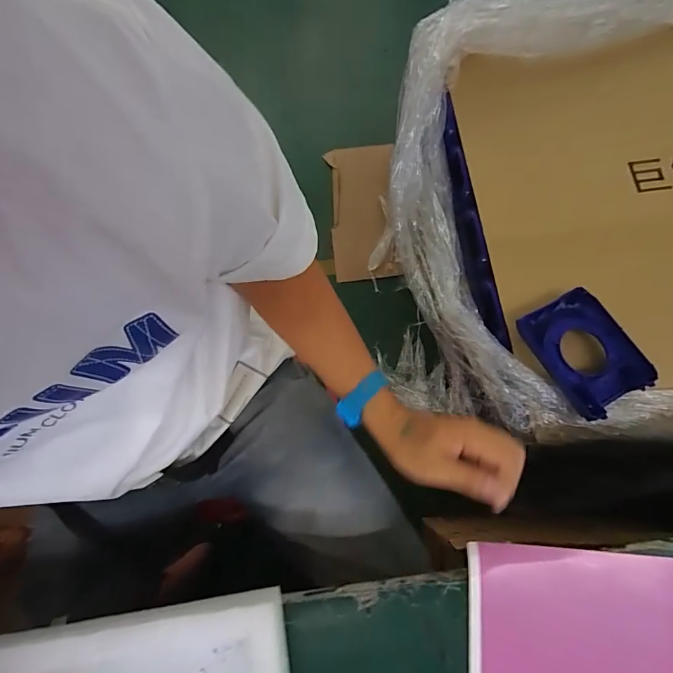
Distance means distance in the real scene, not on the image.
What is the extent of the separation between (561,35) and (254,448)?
1.20 m

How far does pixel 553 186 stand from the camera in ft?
3.47

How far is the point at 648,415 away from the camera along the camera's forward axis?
0.73m

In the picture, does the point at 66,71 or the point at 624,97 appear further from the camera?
the point at 624,97

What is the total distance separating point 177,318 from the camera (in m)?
0.28

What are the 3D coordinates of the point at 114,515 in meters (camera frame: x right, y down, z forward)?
(-0.277, 0.224, 0.491)

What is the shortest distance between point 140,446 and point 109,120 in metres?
0.32

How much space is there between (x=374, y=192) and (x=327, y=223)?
17.9 centimetres

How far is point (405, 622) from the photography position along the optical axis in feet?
1.13

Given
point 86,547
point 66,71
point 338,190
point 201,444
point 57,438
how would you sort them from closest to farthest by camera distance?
point 66,71 → point 57,438 → point 201,444 → point 86,547 → point 338,190

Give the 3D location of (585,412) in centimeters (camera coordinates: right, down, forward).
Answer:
(45.2, 13.9, 71.0)

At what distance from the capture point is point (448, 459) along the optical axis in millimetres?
355

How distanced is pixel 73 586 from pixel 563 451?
3.673 ft

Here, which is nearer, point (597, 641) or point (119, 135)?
point (119, 135)

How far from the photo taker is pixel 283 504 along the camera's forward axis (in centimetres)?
47.4

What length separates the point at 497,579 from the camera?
77.6 cm

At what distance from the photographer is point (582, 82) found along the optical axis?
0.98 m

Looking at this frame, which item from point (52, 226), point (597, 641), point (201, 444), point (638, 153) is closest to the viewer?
point (52, 226)

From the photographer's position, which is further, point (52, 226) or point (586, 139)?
point (586, 139)

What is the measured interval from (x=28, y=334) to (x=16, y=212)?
0.08m

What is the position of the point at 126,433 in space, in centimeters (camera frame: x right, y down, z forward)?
(-20.0, 9.2, 37.5)

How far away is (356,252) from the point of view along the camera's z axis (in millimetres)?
1251

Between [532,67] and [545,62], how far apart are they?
37 millimetres
